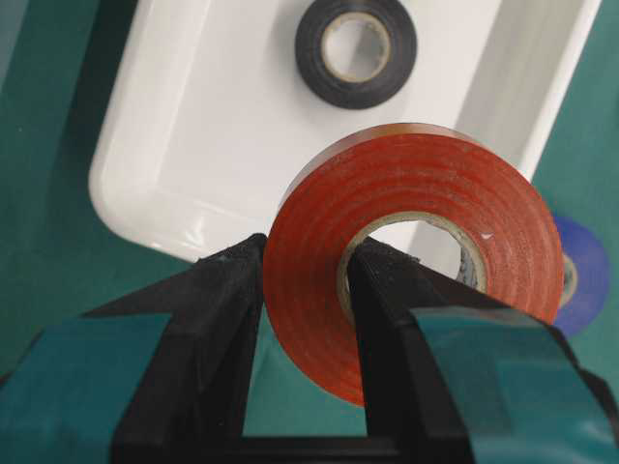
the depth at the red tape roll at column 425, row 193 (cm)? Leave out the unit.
14.3
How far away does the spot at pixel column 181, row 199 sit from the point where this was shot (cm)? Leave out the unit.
37.4
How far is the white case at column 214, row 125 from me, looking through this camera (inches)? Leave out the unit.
14.5
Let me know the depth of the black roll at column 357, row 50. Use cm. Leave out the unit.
35.8
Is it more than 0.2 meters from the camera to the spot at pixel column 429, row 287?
no
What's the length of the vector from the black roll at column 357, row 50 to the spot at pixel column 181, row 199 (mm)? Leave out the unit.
137
